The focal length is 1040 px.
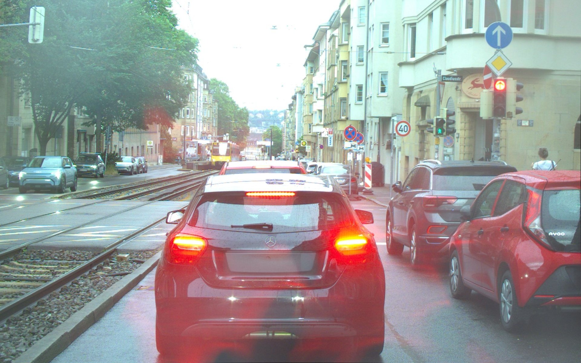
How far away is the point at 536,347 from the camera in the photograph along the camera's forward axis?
28.7 ft

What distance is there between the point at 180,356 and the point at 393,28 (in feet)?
168

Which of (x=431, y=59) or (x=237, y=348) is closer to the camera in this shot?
(x=237, y=348)

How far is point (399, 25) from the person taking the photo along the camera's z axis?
186 feet

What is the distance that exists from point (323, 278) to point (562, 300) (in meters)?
2.49

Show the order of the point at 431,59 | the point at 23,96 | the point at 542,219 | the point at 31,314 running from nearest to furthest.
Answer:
the point at 542,219 → the point at 31,314 → the point at 431,59 → the point at 23,96

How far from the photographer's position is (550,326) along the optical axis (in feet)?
30.1

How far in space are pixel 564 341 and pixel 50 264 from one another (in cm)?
924

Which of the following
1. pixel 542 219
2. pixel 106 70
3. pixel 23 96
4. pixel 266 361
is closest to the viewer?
pixel 266 361

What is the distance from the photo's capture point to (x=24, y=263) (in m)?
15.8

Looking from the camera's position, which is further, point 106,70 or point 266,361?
point 106,70

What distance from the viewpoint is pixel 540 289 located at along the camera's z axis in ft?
29.3

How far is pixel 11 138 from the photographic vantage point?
63.5 m

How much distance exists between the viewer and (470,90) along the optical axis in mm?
35612

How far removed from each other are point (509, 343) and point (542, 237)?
0.96 m

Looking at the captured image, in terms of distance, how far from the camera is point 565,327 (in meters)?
9.03

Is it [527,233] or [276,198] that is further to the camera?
[527,233]

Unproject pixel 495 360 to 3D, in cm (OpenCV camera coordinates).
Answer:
(164, 144, 822)

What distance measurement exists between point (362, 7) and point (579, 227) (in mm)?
65055

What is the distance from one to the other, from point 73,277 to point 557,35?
936 inches

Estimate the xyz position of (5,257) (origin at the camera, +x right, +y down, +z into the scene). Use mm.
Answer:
(-4239, 1189, 15549)

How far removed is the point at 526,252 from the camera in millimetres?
9071

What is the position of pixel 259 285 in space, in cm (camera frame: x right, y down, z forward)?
(-21, 78, 755)
